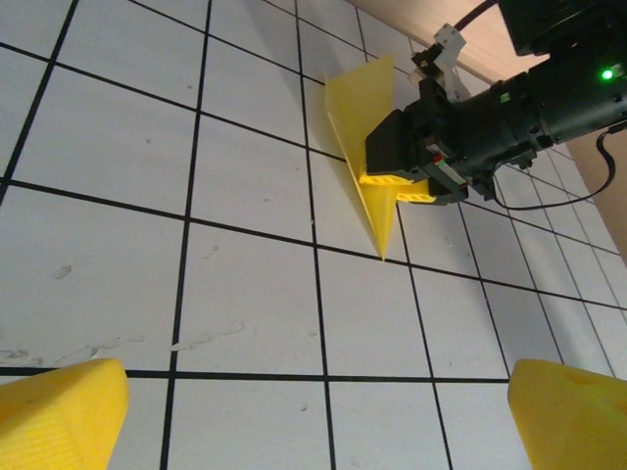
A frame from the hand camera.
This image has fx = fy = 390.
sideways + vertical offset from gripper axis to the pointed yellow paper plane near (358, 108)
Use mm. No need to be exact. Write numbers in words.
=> Forty-two millimetres to the right / seventeen millimetres up
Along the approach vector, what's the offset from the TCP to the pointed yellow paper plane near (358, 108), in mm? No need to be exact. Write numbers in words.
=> Three hundred twenty-seven millimetres
